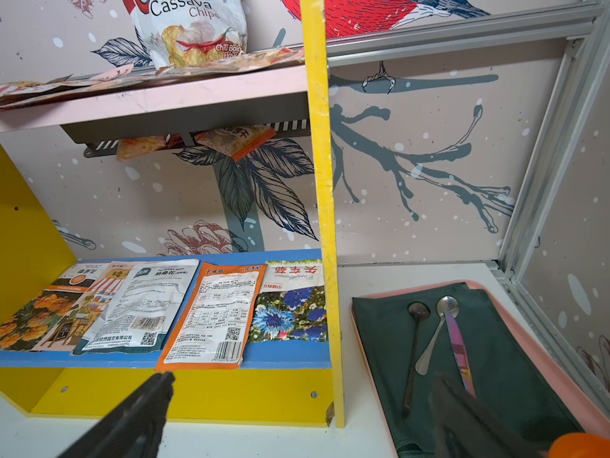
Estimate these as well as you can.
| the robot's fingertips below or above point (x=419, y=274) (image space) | Below. |
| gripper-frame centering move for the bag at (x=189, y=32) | 0.15 metres to the left; 0.16 metres up. |
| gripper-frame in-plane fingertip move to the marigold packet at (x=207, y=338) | 0.11 metres to the left; 0.17 metres down. |
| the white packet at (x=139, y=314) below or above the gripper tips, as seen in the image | Above. |
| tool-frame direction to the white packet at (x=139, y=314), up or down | Down. |
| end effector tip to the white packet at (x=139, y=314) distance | 0.35 metres. |
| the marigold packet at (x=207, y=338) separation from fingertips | 0.27 metres. |
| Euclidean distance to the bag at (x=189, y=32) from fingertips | 0.44 metres. |
